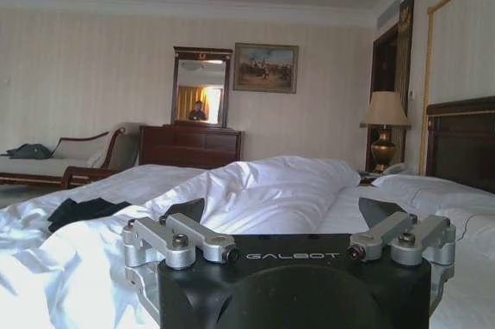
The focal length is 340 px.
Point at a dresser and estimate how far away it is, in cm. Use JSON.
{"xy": [170, 144], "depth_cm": 385.6}
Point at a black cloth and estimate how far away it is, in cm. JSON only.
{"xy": [70, 212], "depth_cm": 99.5}
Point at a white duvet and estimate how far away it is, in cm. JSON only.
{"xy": [64, 282], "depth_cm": 49.5}
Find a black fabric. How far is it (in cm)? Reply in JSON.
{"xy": [34, 152], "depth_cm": 400.3}
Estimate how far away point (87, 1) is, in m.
4.32
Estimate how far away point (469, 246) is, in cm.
119.4
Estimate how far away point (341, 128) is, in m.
4.28
